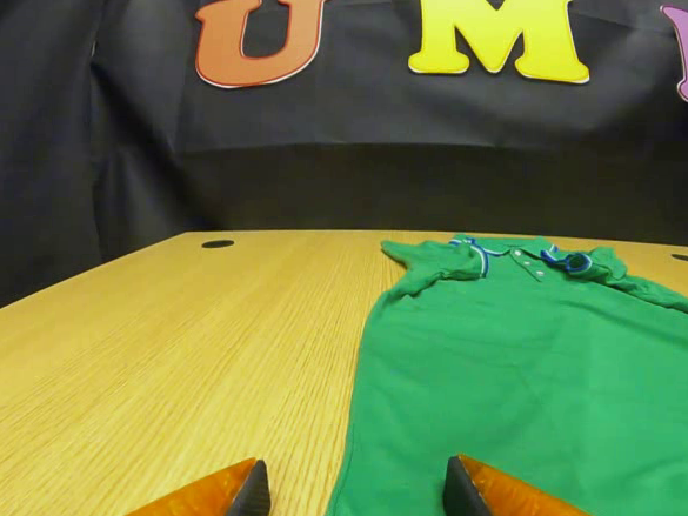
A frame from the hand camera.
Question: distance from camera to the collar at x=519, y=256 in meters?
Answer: About 0.439 m.

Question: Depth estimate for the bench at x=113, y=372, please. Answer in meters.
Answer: About 0.213 m.

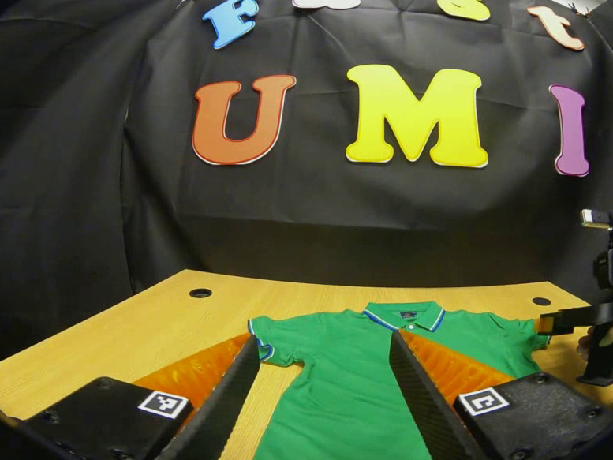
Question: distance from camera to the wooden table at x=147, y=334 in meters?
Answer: About 0.344 m.

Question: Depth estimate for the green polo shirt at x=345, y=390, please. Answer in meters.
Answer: About 0.255 m.

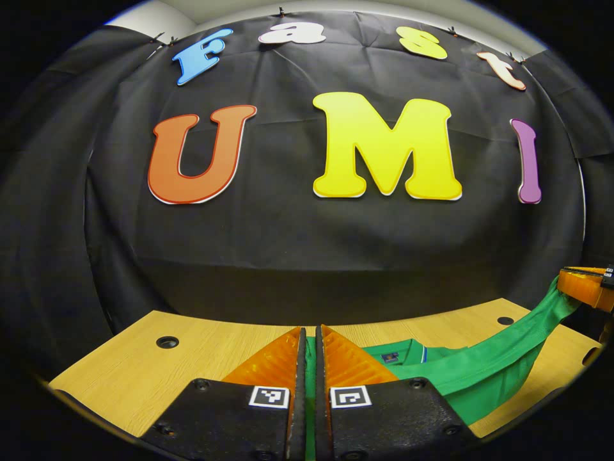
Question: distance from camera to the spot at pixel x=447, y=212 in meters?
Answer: About 0.383 m.

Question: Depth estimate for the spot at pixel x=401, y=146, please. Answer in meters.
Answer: About 0.378 m.

